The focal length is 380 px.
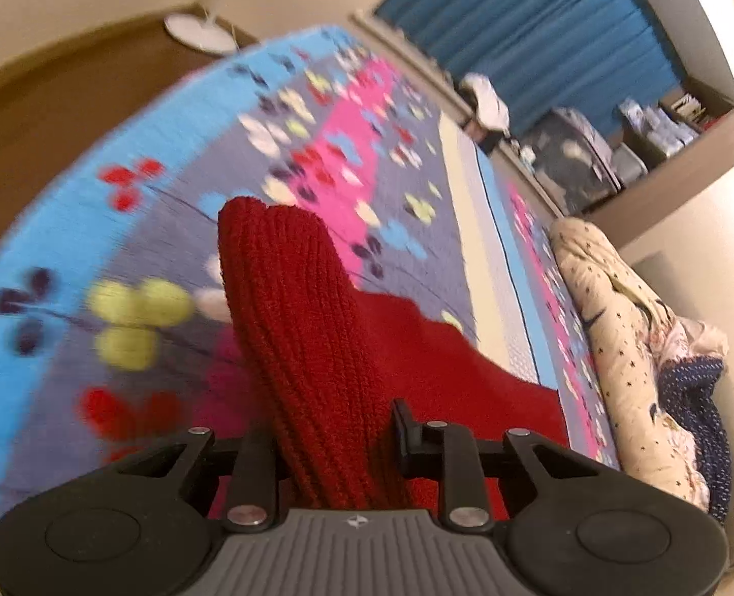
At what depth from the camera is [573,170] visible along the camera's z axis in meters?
2.01

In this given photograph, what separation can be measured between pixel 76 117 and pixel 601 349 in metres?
1.74

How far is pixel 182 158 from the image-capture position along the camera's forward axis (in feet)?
0.95

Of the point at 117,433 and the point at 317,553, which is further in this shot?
the point at 117,433

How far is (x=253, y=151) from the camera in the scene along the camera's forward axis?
369mm

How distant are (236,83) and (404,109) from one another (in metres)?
0.62

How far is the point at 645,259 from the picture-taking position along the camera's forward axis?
1844 mm

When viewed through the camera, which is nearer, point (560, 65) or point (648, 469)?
point (648, 469)

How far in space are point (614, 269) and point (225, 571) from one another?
1.59 metres

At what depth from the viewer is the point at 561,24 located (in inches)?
70.02

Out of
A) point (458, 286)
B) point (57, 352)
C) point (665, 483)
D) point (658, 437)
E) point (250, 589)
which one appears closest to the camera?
point (250, 589)

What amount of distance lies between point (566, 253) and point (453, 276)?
1.08m

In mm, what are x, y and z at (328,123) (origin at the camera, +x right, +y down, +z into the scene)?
(-59, -274, 549)

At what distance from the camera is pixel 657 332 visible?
1225mm

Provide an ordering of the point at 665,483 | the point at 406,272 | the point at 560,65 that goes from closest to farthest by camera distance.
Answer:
the point at 406,272 → the point at 665,483 → the point at 560,65

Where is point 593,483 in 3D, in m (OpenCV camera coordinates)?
(0.049, 0.039, 0.064)

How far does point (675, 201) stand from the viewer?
1.86 m

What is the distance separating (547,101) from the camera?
7.198 feet

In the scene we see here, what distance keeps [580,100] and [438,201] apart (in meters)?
2.37

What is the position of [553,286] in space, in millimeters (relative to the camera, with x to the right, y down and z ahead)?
(616, -44, 1143)

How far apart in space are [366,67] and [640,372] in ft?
4.08

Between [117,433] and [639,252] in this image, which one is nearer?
[117,433]

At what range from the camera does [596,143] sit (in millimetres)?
1941
